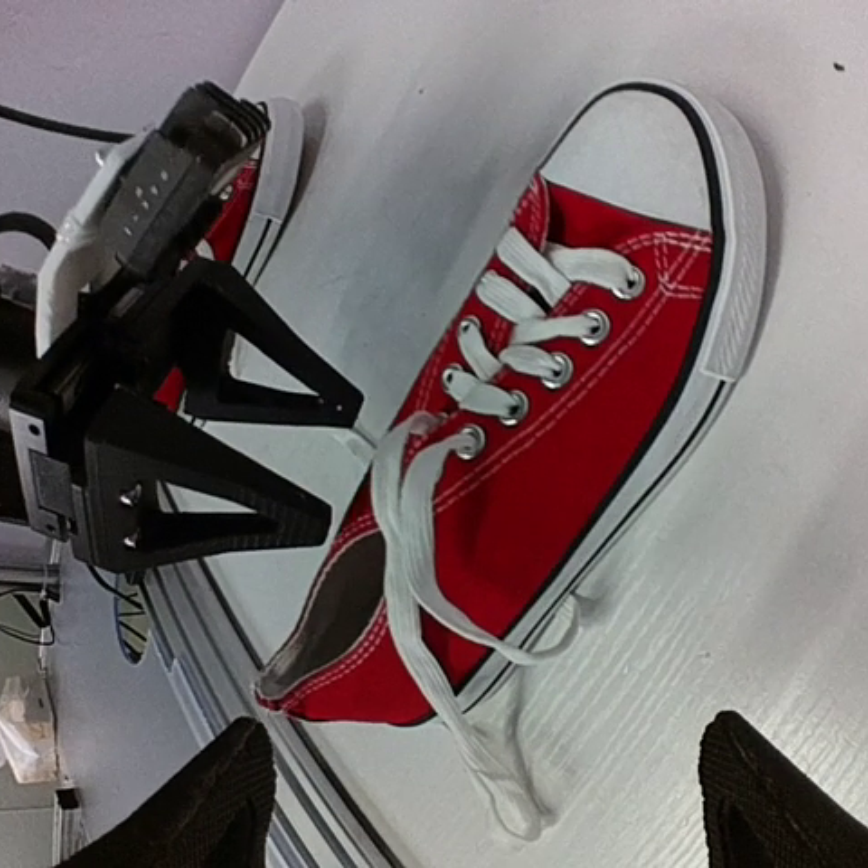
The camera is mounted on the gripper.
Lining up the fingers on the shoe at pixel column 586, row 362 means moving them 0.025 metres to the right and 0.030 metres up.
